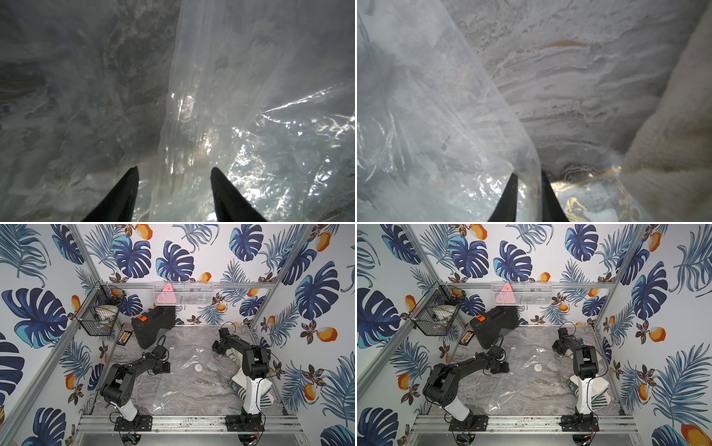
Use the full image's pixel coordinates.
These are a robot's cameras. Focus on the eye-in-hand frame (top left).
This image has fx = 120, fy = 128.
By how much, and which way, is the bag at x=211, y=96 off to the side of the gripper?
32 mm to the right
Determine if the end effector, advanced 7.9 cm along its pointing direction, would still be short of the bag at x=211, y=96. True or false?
false
